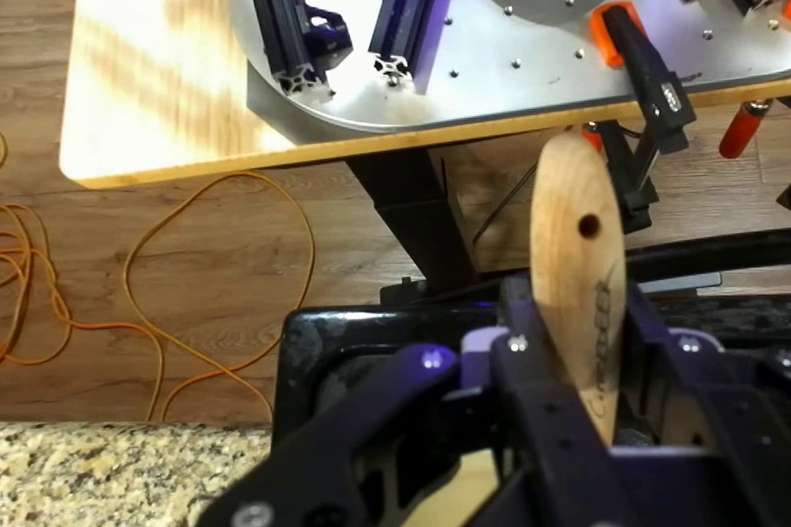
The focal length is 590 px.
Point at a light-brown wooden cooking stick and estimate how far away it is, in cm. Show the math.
Position in the image: (575, 272)
Edge pixels: (532, 290), (626, 286)
Apparent span = sqrt((626 - 532)^2 + (290 - 286)^2) = 94 px
Actual span: about 2.3 cm
Depth = focal length * actual span / apparent span = 590 * 2.3 / 94 = 14.4 cm
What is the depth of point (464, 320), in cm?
31.7
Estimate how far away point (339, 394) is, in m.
0.32
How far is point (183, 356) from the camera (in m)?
1.28
